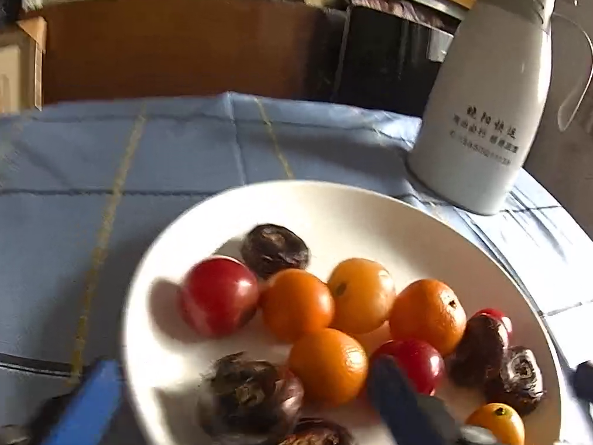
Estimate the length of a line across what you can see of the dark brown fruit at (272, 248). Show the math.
Real size ≈ 4.0 cm
Edge pixels: (241, 257), (304, 241)
Size in pixels = √((304 - 241)² + (257 - 241)²) = 65 px
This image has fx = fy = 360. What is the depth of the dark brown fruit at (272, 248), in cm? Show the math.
Depth = focal length · real size / size in pixels = 360 · 4.0 / 65 = 22.2 cm
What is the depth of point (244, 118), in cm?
42.9
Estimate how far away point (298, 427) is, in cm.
13.2
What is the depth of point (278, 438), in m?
0.124
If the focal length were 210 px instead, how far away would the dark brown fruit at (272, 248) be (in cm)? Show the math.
Depth = focal length · real size / size in pixels = 210 · 4.0 / 65 = 12.9 cm
